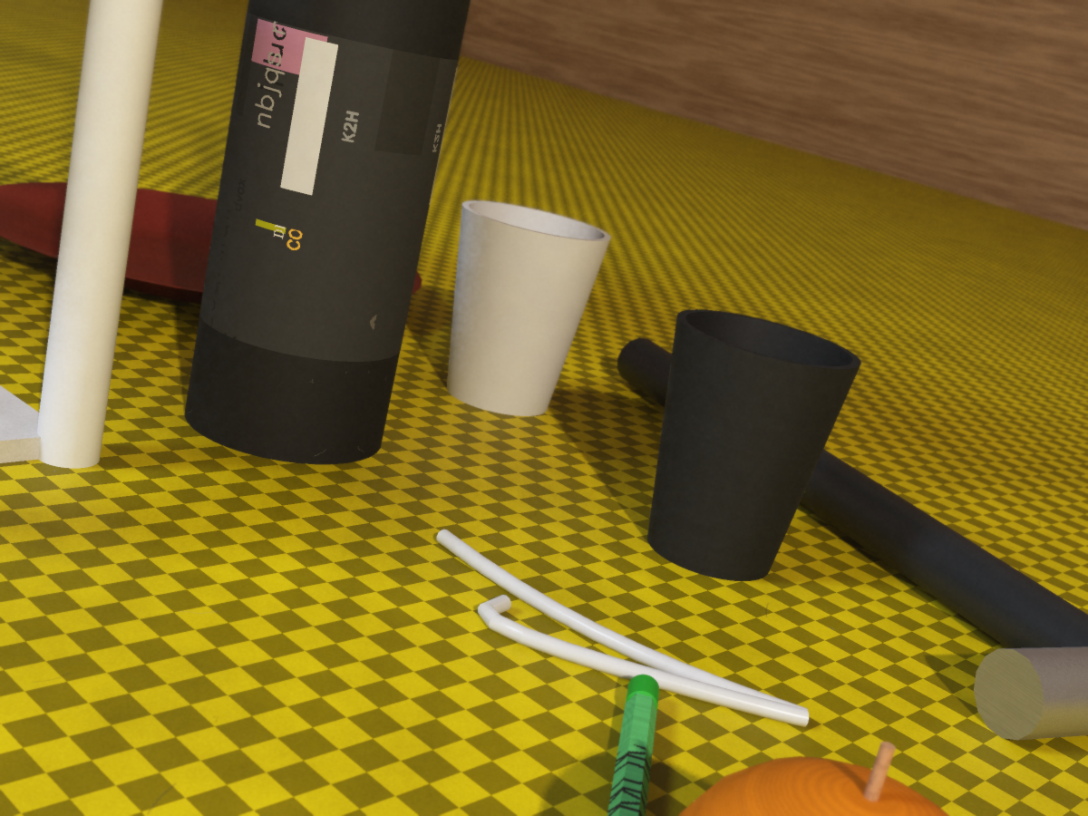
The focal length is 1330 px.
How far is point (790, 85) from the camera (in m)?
3.191
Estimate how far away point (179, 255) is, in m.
0.732
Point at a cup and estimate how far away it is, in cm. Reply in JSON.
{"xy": [741, 439], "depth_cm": 44.8}
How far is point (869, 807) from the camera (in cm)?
22.4
